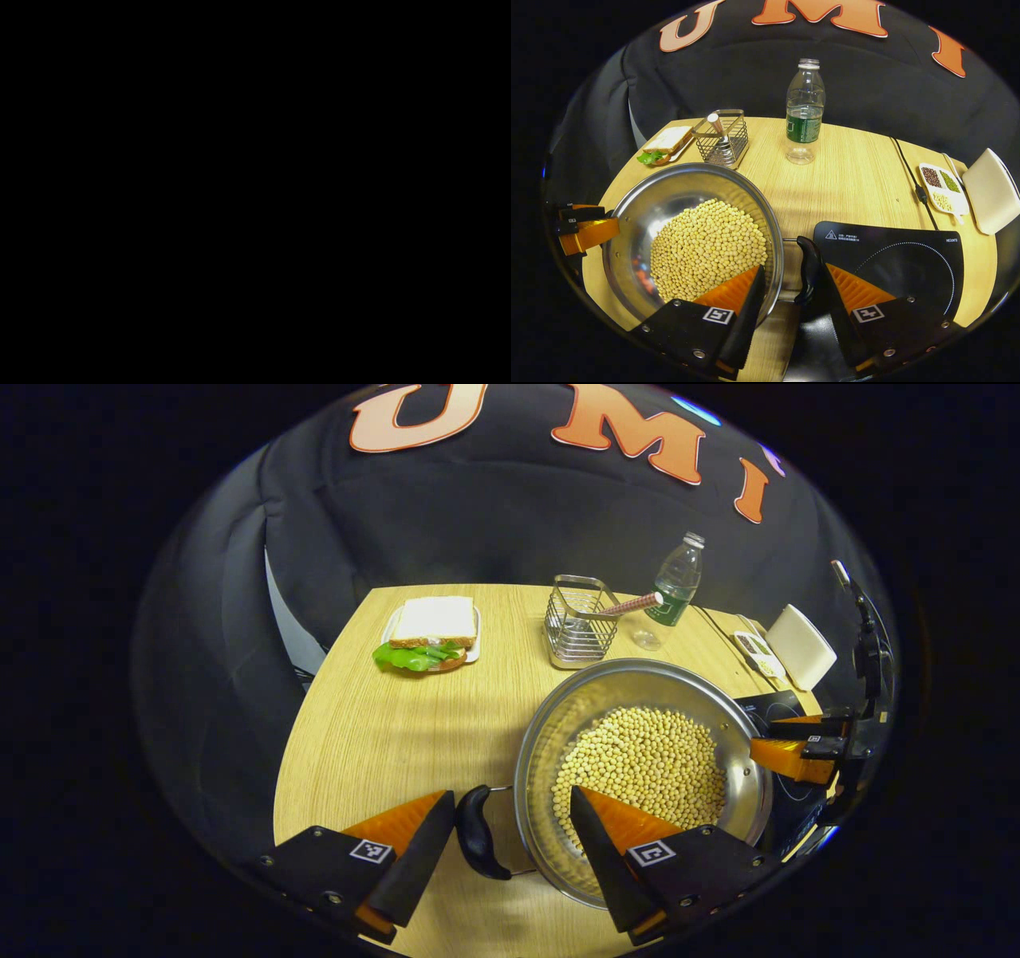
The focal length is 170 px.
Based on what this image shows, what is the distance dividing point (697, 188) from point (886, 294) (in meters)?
0.244

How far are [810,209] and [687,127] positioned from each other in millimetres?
370

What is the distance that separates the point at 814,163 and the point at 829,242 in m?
0.195

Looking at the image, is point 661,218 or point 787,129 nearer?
point 661,218

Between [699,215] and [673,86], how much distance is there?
0.667 metres

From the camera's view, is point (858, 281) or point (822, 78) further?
point (822, 78)

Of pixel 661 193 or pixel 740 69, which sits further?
pixel 740 69

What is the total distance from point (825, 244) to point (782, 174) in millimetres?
169

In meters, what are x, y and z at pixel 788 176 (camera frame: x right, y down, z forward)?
(0.041, -0.028, 0.300)

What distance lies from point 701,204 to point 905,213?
0.344 m

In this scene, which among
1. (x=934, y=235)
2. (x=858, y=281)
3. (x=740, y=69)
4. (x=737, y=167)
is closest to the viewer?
(x=858, y=281)

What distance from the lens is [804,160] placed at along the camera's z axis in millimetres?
310

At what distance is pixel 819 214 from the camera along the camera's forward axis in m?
0.247

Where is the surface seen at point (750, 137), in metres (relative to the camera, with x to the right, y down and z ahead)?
(-0.038, -0.141, 0.385)

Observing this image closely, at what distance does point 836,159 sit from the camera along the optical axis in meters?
0.329

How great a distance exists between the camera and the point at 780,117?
55.0 centimetres

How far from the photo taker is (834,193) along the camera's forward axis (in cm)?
27.3

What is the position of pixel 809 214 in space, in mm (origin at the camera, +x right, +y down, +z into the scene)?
(66, 40, 249)

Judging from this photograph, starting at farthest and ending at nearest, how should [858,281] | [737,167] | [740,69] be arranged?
[740,69]
[737,167]
[858,281]

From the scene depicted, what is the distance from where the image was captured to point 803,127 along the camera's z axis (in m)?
0.251

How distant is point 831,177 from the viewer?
0.295 metres

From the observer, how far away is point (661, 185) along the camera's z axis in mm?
207

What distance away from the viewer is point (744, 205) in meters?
0.205
